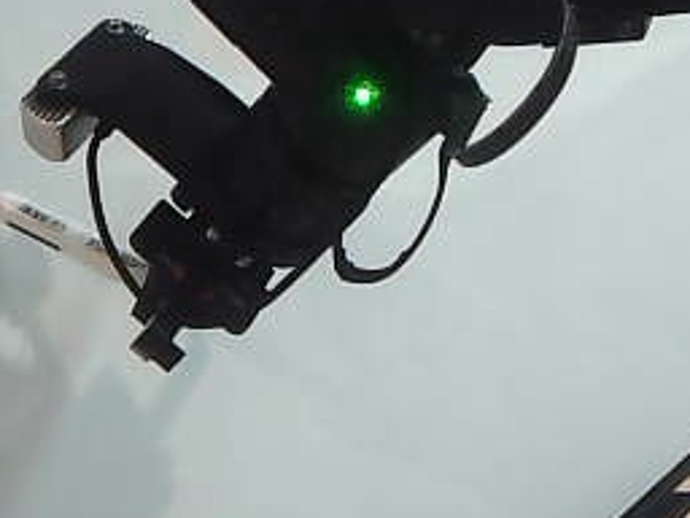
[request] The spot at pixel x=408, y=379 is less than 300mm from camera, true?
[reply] Nope
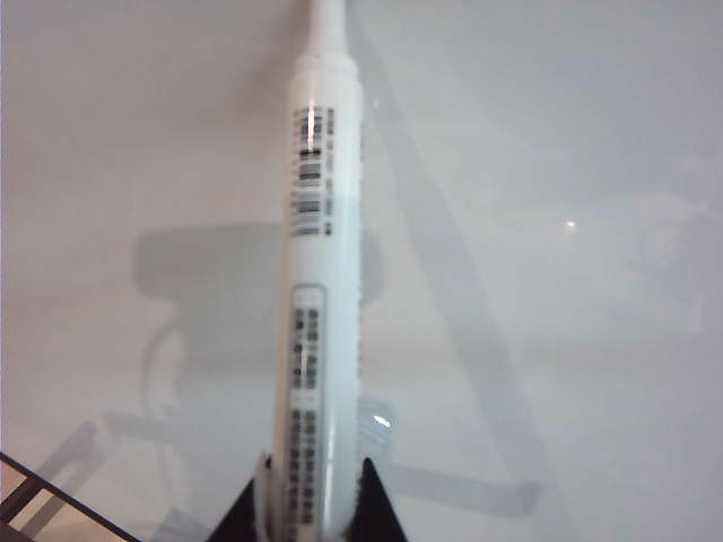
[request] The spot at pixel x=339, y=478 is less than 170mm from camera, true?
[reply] Yep
